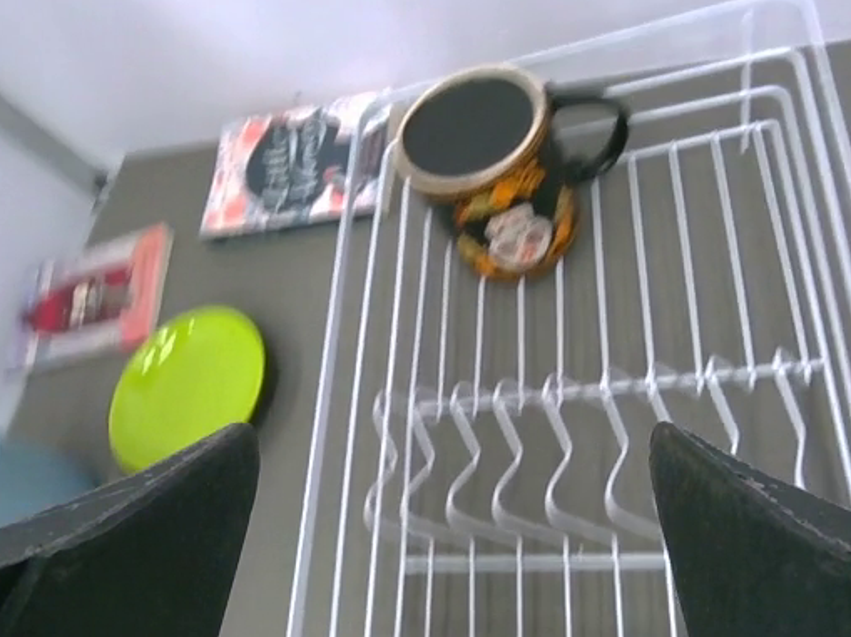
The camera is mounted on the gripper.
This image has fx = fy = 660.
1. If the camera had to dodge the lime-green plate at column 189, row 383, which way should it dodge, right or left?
right
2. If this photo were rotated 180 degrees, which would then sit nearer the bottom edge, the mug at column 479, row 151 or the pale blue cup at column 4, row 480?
the mug
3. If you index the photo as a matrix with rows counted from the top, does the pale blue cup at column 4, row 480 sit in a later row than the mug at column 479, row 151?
yes
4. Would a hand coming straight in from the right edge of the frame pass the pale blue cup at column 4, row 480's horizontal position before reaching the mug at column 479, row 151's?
no
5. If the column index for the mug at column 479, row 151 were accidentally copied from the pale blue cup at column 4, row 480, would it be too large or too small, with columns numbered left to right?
too small
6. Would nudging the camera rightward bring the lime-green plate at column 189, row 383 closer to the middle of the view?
no
